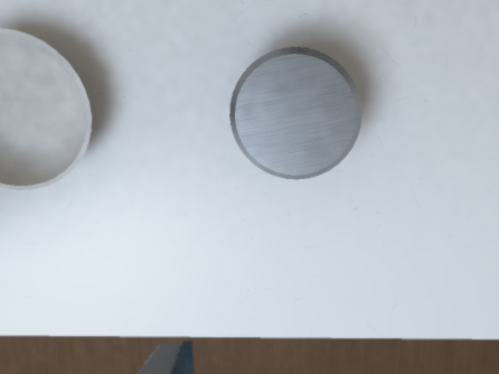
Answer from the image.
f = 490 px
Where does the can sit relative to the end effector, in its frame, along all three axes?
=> Left: 13 millimeters, up: 15 millimeters and forward: 221 millimeters.
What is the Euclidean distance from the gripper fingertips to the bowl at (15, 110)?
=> About 328 millimeters.
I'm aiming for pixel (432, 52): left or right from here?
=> Right.
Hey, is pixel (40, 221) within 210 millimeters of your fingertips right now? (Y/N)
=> N.
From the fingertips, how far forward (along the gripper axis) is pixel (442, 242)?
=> About 251 millimeters.
